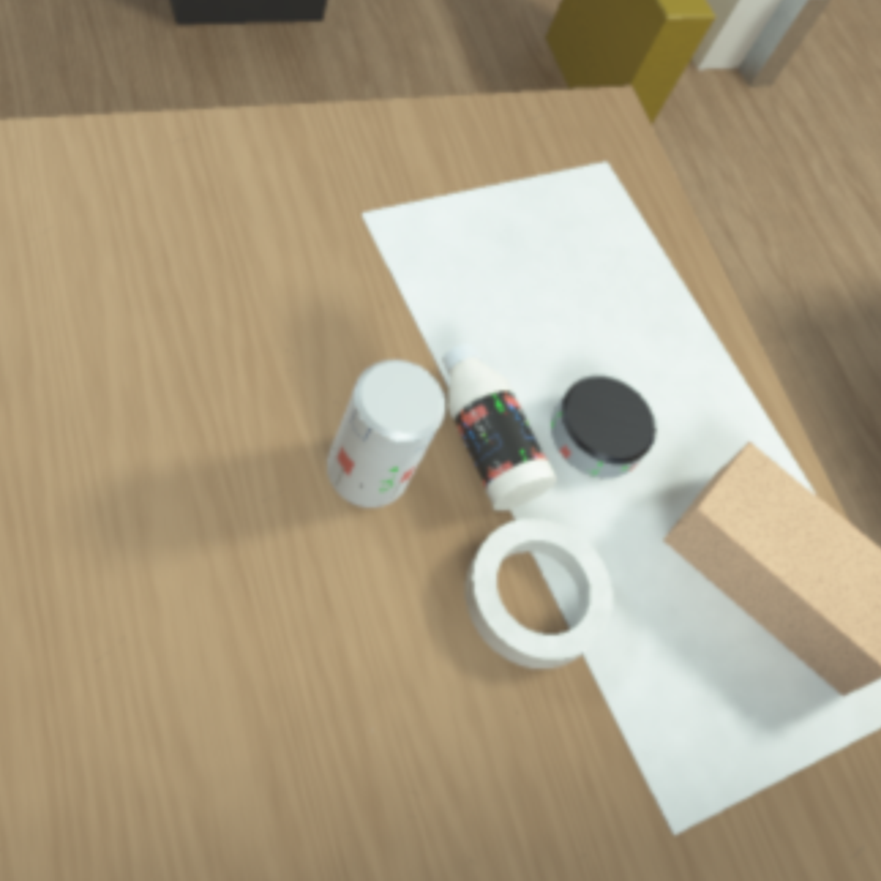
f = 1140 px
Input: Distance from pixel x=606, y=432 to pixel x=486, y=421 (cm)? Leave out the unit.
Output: 11.0
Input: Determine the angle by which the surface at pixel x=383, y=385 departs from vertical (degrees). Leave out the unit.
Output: 89
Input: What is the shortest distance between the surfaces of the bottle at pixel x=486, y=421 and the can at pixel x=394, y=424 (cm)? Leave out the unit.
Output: 4.5
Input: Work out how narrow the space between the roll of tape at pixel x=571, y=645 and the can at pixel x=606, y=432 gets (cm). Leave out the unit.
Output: 6.6
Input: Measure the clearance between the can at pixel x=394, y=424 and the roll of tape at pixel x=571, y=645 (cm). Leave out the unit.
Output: 7.5
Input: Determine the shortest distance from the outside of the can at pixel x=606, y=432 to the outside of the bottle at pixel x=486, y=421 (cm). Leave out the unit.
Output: 3.0
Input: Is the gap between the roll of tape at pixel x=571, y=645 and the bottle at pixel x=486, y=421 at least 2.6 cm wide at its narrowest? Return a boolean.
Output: False
